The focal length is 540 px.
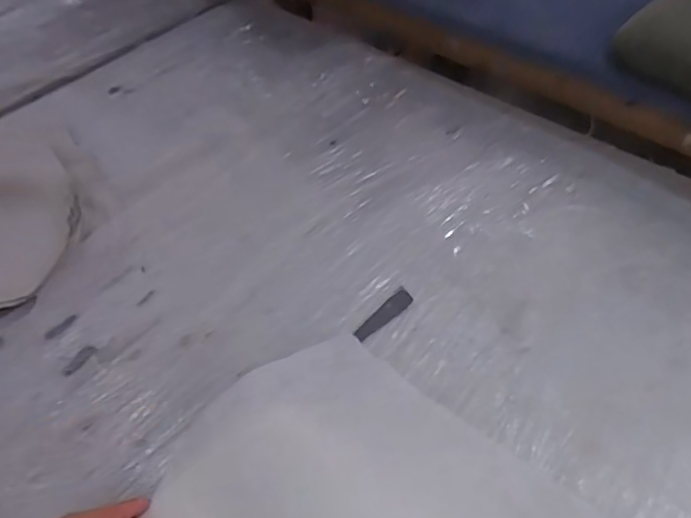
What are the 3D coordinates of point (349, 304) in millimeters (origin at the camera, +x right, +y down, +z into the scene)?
(11, 67, 798)

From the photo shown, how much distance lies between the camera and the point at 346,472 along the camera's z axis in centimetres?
58.5

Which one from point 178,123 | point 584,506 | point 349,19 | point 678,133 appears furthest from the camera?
point 349,19

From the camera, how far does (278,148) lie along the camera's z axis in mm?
1035

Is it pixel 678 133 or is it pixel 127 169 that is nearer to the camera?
pixel 678 133

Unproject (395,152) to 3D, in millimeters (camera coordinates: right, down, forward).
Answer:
(96, -197, 988)

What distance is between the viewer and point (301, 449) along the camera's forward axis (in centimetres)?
60.0

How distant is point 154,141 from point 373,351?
63.7cm

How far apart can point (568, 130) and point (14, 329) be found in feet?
3.230

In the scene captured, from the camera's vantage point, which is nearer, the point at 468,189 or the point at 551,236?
the point at 551,236

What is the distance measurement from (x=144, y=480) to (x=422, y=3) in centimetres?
95.1

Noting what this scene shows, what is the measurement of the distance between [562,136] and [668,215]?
24.7 cm

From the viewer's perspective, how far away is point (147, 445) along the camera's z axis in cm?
71.2

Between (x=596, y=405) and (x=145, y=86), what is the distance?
1072 mm

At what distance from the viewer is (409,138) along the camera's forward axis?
100.8cm

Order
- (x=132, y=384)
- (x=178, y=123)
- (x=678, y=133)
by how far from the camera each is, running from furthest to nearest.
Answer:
(x=178, y=123) > (x=678, y=133) > (x=132, y=384)

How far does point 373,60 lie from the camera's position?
46.20 inches

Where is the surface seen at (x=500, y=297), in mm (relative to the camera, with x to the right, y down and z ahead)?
(226, 56, 757)

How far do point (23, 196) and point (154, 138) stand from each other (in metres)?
0.251

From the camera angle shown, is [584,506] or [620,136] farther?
[620,136]

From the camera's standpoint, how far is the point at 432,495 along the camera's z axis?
1.866 feet

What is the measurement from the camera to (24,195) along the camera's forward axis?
0.942m

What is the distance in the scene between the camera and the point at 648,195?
857 mm
